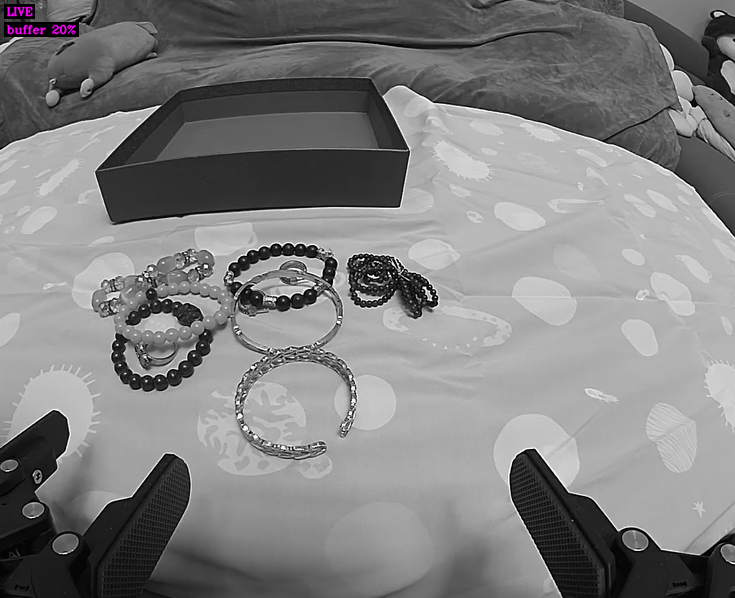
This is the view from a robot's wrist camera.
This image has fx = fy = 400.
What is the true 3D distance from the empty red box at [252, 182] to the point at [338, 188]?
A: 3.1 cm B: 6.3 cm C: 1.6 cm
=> B
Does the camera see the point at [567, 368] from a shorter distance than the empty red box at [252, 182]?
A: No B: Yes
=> B
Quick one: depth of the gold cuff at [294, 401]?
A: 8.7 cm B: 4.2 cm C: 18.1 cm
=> C
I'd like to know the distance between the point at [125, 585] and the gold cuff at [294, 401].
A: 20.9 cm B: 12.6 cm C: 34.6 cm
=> B
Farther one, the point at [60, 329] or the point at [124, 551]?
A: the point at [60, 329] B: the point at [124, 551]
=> A
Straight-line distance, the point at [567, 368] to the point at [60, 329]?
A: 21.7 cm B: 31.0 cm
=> B
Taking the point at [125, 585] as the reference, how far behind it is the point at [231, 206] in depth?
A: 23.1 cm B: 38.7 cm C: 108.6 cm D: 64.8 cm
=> A
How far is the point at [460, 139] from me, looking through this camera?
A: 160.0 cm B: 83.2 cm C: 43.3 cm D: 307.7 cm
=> C
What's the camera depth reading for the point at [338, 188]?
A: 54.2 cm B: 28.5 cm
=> B
